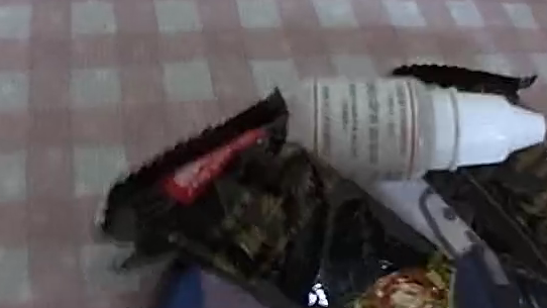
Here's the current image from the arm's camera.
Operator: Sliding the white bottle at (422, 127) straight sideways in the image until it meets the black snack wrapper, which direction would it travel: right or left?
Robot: left
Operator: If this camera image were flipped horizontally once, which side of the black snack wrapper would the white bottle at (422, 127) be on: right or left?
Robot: left
